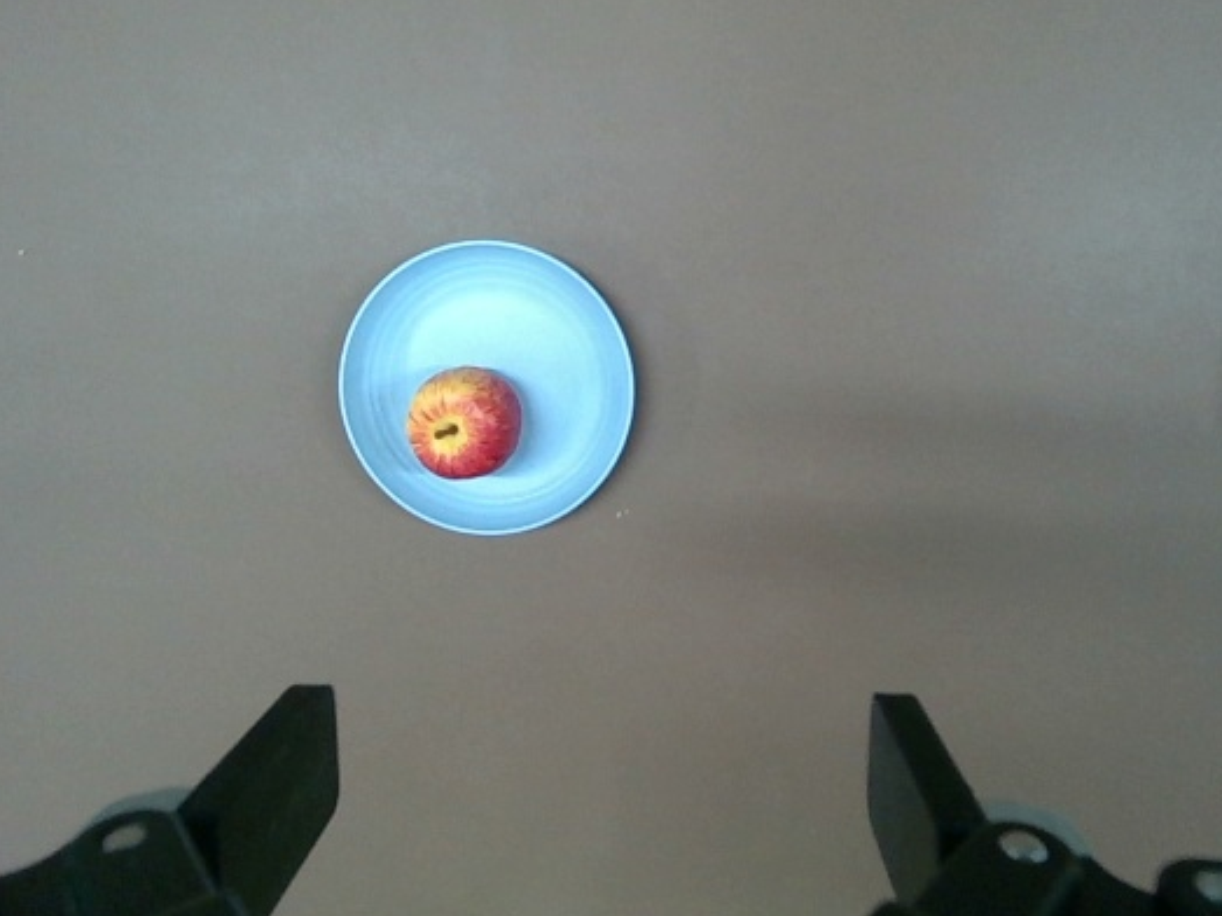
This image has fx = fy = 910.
If a gripper carried one of them right in front of its camera, which would leave more of the scene visible, the blue plate at (x=496, y=304) or the apple?
=> the apple
A snug case is made for the apple and another for the blue plate at (x=496, y=304). Which case should the gripper reach for to store the blue plate at (x=496, y=304), the bigger box or the smaller box?
=> the bigger box
